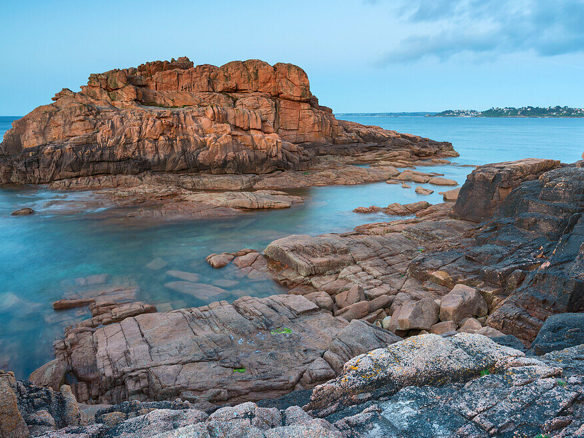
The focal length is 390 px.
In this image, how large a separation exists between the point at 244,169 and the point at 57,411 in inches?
1284

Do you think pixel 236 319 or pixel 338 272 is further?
pixel 338 272

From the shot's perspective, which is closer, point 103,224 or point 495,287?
point 495,287

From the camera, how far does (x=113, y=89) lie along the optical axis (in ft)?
135

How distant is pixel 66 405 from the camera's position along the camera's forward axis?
5.74 metres

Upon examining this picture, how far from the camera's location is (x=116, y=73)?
41.4 m

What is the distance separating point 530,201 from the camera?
15274 mm

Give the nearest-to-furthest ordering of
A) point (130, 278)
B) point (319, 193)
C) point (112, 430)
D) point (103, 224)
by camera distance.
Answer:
point (112, 430)
point (130, 278)
point (103, 224)
point (319, 193)

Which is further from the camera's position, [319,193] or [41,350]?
[319,193]

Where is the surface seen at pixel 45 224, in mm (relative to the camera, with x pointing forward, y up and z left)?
(24149, -354, 15297)

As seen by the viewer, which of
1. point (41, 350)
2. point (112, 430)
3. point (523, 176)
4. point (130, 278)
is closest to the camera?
point (112, 430)

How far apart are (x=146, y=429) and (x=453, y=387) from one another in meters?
3.90

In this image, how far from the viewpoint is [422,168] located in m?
47.4

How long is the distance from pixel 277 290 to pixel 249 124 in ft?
87.8

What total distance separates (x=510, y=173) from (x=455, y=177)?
23.9 meters

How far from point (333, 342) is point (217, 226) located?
16.0 meters

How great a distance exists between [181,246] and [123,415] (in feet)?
51.4

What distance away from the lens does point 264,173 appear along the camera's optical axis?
38.6 m

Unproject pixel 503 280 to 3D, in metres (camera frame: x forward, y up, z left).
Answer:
(12.60, -1.98, -6.82)

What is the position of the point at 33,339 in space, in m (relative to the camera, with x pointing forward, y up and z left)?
(11.89, -3.66, 7.86)

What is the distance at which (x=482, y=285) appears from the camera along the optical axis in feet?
42.4

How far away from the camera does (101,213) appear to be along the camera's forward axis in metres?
26.9

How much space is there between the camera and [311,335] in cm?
1085
